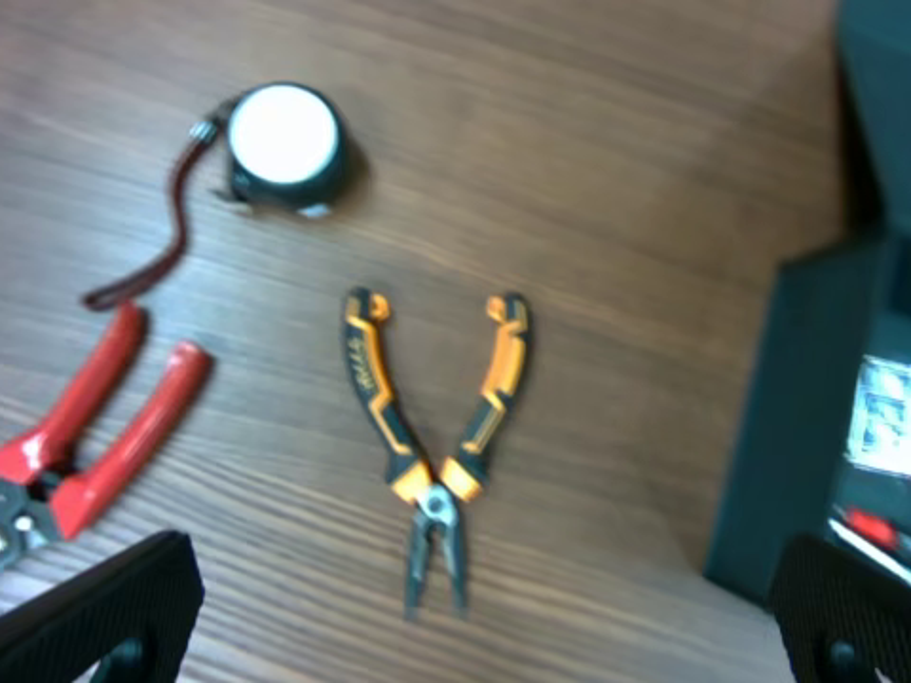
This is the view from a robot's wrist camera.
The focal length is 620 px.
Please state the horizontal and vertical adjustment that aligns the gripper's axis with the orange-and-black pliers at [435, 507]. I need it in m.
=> 0.025m to the left, then 0.125m down
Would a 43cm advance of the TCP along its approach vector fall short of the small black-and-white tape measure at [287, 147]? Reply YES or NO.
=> NO
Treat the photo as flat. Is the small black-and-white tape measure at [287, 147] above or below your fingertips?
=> above
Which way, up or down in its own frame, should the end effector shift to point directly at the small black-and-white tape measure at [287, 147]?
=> up
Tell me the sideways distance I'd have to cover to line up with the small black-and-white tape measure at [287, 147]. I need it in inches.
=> 3.6in to the left
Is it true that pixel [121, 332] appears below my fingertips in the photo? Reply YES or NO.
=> NO
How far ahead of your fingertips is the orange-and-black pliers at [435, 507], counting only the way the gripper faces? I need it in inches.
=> 6.1in
